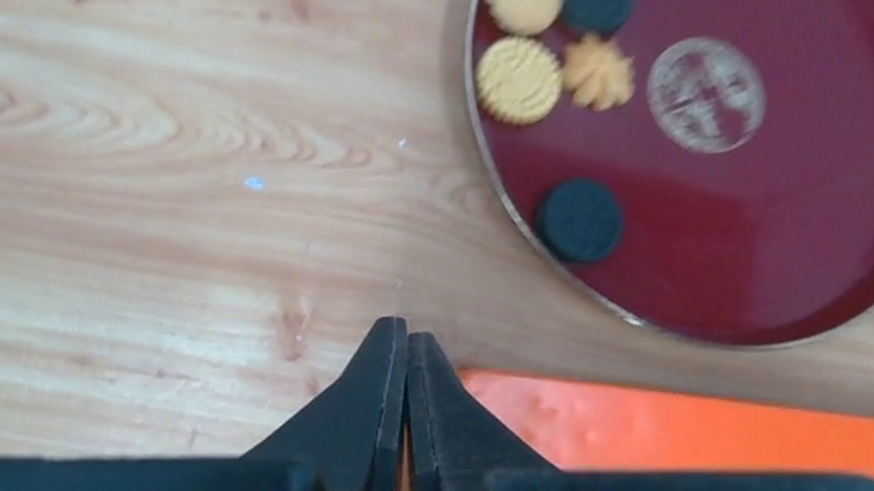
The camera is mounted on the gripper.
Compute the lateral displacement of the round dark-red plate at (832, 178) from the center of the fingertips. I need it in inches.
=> 9.9 inches right
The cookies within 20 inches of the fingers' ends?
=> yes
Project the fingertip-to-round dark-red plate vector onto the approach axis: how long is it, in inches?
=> around 9.4 inches
